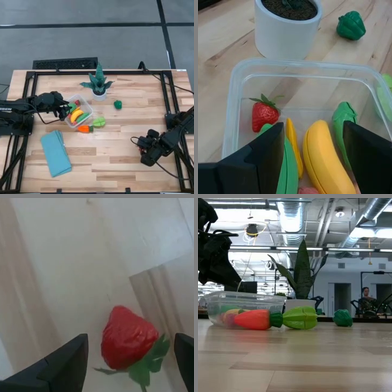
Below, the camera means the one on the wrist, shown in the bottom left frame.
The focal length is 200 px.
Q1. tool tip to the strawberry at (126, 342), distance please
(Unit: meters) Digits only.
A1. 0.020

